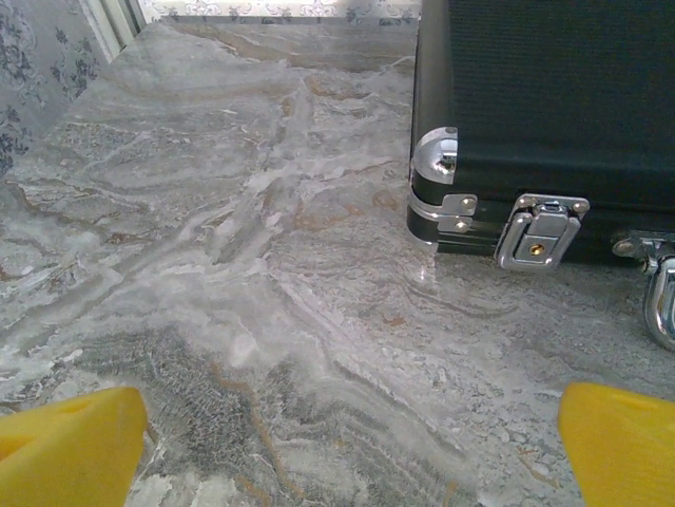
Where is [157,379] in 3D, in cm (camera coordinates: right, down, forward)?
(-7.6, 5.1, 16.8)

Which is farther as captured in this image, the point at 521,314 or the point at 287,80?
the point at 287,80

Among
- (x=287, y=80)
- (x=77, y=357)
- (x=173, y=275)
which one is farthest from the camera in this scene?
(x=287, y=80)

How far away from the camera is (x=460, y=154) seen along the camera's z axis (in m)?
0.152

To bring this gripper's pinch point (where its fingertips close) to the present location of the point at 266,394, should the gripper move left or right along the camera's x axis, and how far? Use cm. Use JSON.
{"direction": "left", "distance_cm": 3.1}

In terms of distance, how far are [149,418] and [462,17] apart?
0.243 m

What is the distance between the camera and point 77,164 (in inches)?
10.22

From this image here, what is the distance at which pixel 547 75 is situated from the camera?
0.595 feet

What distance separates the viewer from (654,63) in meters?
0.185

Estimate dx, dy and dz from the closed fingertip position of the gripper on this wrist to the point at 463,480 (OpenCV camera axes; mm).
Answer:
(40, 43, 49)

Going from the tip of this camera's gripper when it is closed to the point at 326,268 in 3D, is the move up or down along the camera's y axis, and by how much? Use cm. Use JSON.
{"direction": "up", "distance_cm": 2.8}

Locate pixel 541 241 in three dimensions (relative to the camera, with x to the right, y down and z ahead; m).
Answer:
(0.080, -0.005, 0.165)

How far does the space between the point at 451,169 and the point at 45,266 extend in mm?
202

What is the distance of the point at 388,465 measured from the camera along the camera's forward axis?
0.145 m

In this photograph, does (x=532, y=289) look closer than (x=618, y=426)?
No

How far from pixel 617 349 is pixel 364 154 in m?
0.165

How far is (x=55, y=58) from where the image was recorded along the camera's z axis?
0.349 meters

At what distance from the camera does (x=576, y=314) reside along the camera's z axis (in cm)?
18.0

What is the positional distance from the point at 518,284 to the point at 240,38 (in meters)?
0.316

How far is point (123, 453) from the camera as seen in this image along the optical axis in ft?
0.283

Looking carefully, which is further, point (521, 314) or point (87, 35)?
point (87, 35)

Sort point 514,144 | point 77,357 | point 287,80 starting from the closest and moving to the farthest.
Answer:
point 514,144
point 77,357
point 287,80

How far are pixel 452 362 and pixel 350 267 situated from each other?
0.211ft

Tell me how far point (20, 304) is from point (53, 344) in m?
0.033

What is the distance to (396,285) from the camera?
19.3cm

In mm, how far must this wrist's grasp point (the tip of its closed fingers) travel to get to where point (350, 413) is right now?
69

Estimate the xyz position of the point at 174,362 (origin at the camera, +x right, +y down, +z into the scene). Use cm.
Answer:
(-7.0, 4.5, 17.3)
